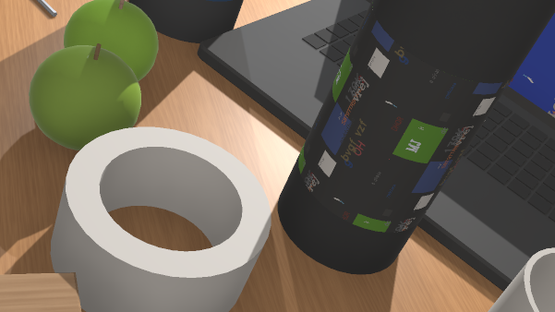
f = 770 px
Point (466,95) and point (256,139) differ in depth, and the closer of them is point (466,95).
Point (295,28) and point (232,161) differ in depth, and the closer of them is point (232,161).
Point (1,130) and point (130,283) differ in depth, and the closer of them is point (130,283).
